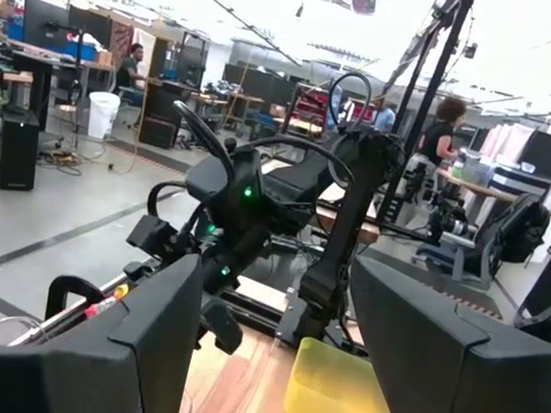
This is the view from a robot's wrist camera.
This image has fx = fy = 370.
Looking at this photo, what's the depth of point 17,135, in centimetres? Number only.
286.9

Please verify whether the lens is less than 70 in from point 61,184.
no

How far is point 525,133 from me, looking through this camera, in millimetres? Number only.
3856

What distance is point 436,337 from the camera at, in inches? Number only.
2.7

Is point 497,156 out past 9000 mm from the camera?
no

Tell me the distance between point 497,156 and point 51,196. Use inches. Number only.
172.4

